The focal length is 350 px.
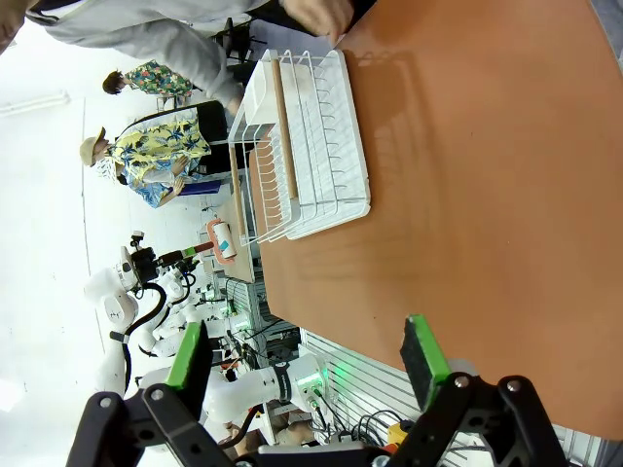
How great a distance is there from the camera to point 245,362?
226.6 cm

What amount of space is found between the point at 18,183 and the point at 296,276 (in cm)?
405.7

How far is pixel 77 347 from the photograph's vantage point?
128.41 inches

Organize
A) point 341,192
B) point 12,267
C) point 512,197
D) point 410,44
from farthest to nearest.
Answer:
1. point 12,267
2. point 341,192
3. point 410,44
4. point 512,197

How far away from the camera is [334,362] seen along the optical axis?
0.985 m

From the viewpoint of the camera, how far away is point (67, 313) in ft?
10.679

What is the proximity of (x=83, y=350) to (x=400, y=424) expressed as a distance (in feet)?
12.914

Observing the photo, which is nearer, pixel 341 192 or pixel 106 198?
pixel 341 192

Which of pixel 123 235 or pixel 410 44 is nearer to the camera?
pixel 410 44

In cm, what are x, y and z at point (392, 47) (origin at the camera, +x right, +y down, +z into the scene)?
(12.5, -29.9, 47.9)

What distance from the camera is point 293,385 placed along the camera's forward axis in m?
1.013

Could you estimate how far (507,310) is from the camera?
350 mm

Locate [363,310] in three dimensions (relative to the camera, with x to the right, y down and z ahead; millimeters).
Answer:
(99, 136, 668)

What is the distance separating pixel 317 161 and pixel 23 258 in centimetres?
408.5

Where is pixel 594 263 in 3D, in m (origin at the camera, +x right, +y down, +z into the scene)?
(0.256, 0.021, 0.246)

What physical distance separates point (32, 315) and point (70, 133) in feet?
7.144

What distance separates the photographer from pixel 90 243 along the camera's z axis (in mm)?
3419

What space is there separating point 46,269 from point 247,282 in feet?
9.449

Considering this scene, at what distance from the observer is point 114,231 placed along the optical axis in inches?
139.28

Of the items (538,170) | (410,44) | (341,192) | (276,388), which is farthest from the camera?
(276,388)

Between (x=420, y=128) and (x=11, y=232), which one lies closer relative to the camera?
(x=420, y=128)

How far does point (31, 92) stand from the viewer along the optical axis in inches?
117.76

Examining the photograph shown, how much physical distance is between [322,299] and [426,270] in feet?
1.316
